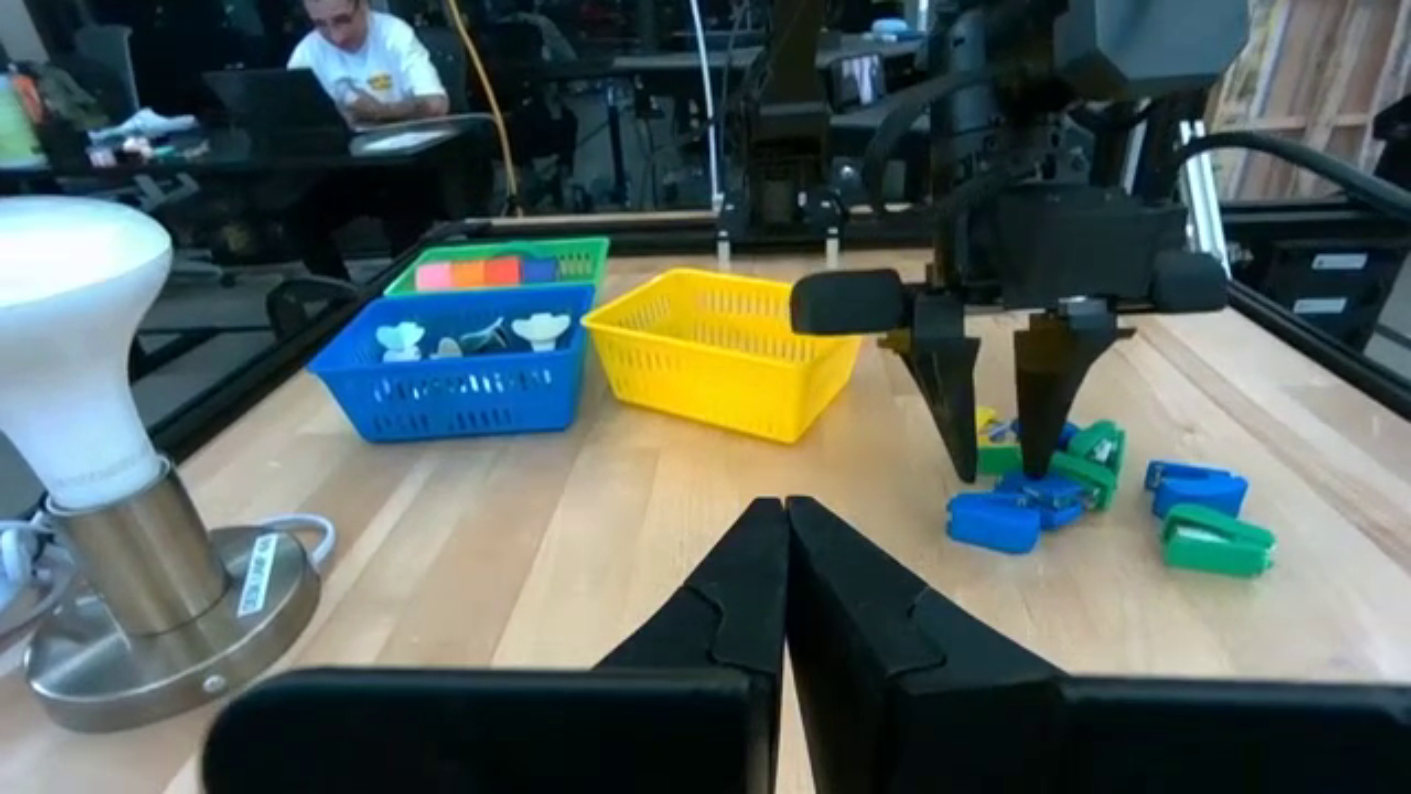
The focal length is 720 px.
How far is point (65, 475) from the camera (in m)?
0.238
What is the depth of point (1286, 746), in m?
0.035
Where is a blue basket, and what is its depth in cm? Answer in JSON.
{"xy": [492, 393], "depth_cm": 40.9}
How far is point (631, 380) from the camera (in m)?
0.439
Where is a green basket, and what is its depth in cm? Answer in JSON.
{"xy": [580, 254], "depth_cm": 58.5}
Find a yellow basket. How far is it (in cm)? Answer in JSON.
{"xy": [702, 353], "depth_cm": 39.6}
